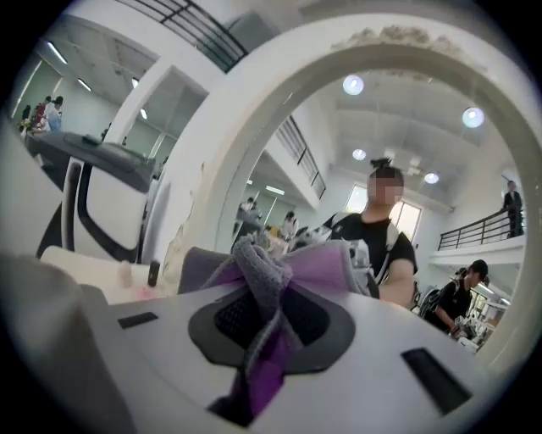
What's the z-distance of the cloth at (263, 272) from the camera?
About 8.3cm.
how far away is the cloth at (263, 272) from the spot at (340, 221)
About 63.6cm.
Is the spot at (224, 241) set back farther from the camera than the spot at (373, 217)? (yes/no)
No.
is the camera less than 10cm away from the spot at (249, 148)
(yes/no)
No.
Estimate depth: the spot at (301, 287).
About 8.2cm.
